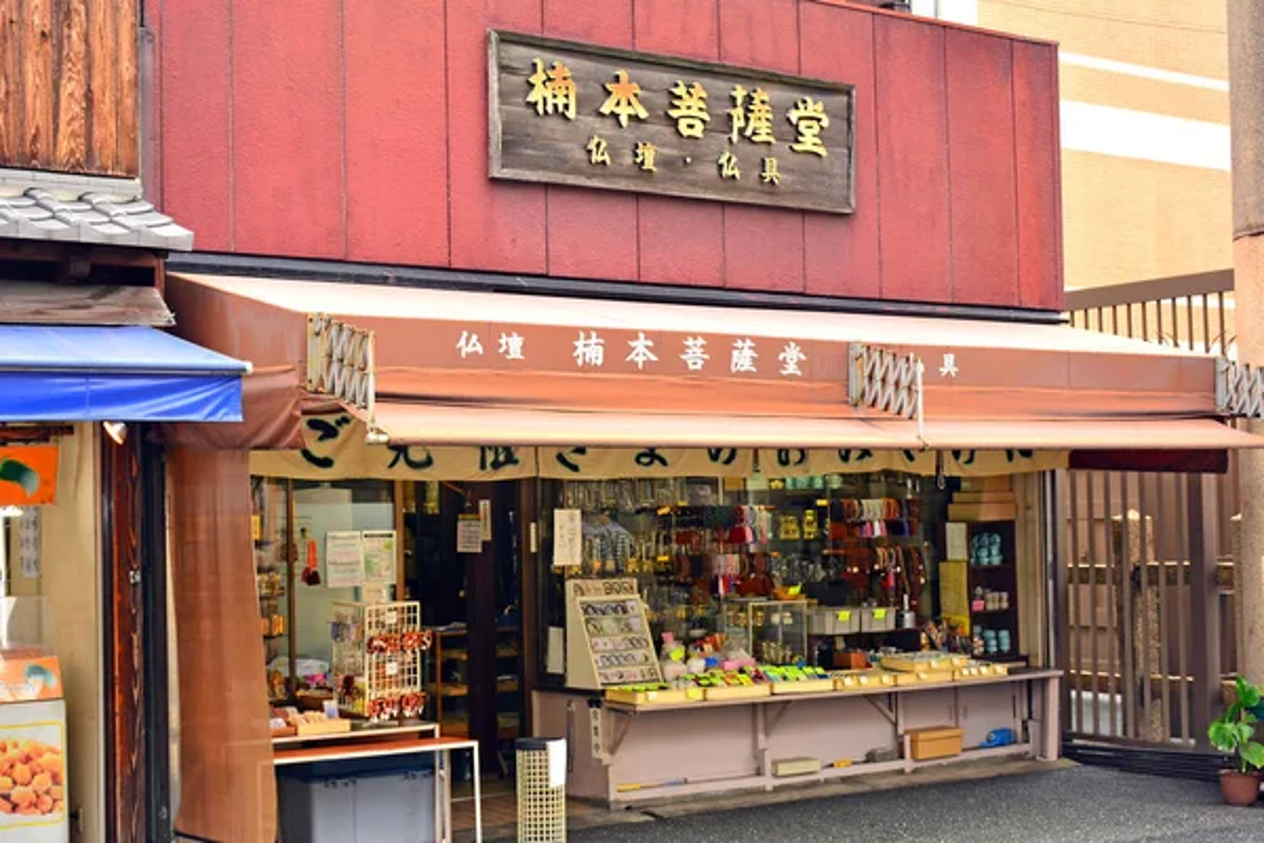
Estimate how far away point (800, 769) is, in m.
12.562
